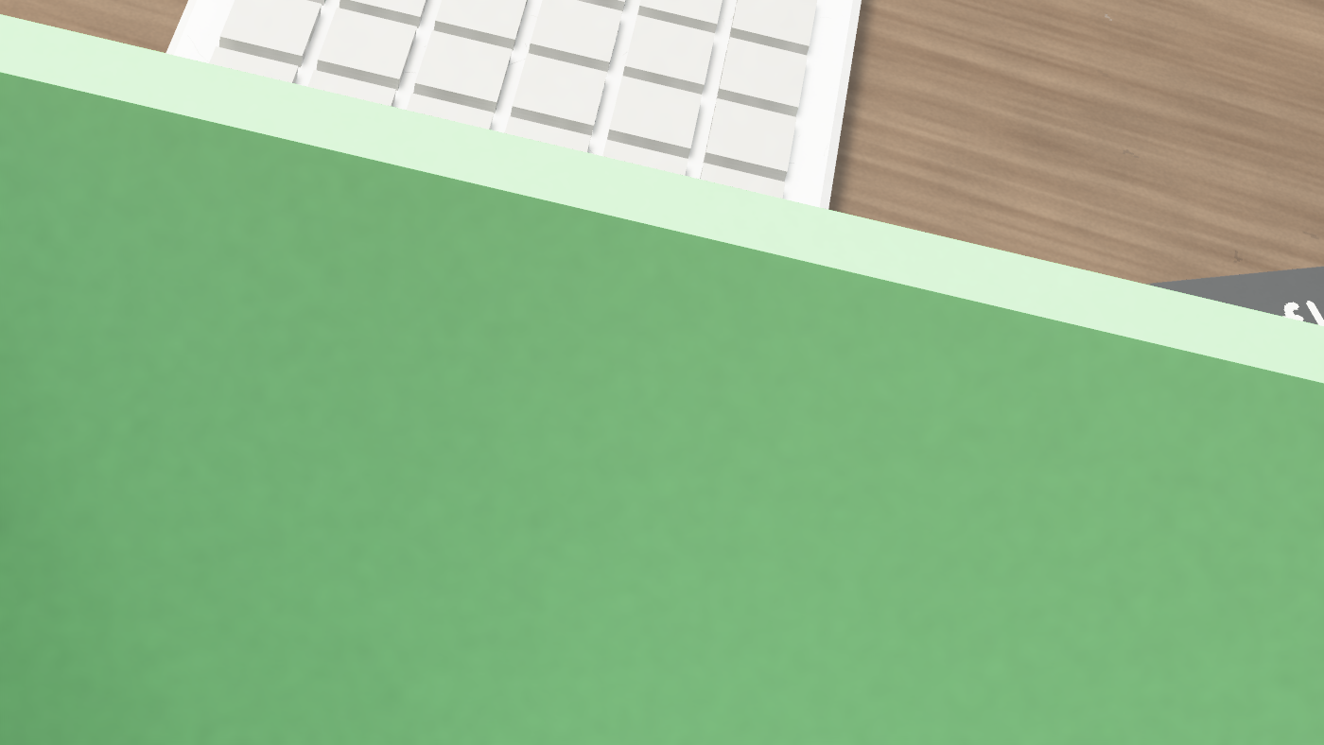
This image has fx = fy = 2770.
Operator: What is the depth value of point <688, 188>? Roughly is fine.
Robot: 0.22 m.
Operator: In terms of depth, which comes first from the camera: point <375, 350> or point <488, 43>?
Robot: Point <375, 350> is closest.
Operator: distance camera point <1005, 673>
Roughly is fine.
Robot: It's roughly 0.25 m from the lens.
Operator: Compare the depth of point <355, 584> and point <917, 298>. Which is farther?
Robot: That's point <355, 584>.
